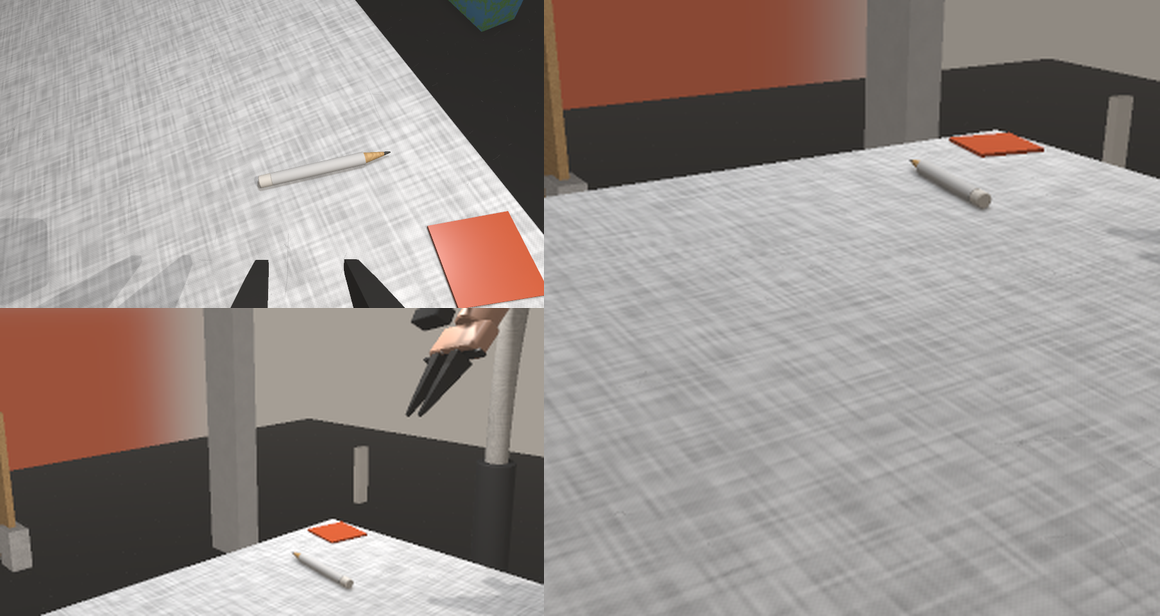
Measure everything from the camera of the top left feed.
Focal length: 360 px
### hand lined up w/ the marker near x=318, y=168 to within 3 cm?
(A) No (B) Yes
A

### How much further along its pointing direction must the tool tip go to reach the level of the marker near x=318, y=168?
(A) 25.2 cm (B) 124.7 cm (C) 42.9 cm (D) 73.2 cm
A

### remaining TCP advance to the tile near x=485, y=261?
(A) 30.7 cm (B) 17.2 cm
B

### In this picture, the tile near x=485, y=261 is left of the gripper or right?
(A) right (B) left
A

